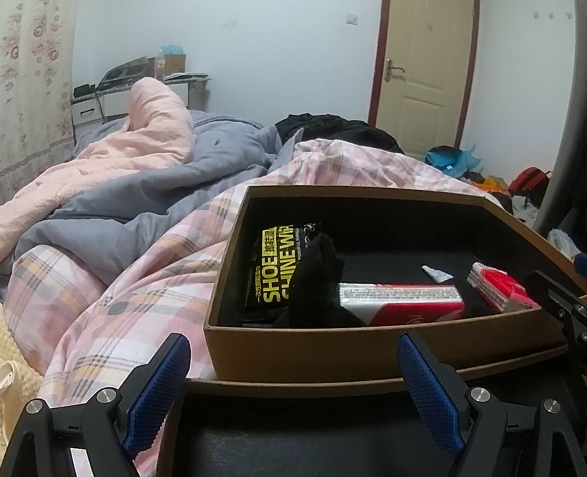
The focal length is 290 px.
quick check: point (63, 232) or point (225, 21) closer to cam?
point (63, 232)
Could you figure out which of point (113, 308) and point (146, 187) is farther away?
point (146, 187)
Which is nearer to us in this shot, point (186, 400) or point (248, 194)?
point (186, 400)
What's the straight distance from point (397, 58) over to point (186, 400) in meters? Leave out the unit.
2.113
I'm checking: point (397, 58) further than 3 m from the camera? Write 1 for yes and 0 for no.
0
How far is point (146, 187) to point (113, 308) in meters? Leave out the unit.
0.176
